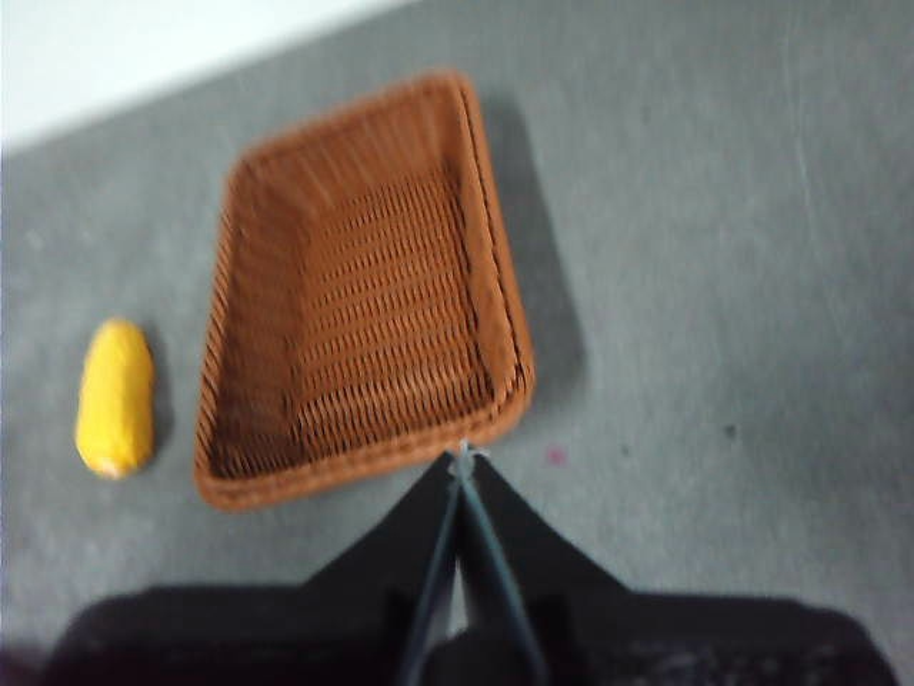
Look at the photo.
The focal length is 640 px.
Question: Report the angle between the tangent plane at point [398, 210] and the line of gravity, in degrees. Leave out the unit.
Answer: 87

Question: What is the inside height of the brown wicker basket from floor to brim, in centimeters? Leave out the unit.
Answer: 6

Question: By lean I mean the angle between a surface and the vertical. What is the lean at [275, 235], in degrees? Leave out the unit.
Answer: 32

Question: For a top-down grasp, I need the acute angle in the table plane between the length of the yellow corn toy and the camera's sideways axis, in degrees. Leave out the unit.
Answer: 74

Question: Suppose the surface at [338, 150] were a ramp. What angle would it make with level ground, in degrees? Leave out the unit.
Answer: 79

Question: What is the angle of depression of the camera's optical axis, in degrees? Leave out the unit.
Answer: 54

